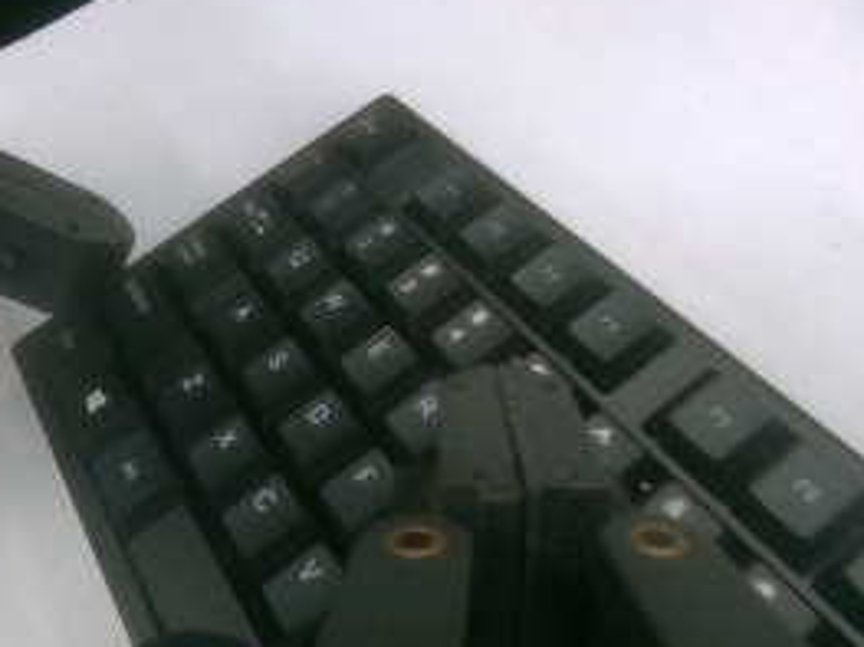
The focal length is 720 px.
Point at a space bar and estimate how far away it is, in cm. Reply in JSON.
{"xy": [179, 573], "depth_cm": 14.1}
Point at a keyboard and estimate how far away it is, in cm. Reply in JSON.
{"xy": [231, 389], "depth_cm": 16.5}
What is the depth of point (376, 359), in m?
0.16
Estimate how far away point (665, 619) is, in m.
0.06
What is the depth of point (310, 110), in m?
0.24
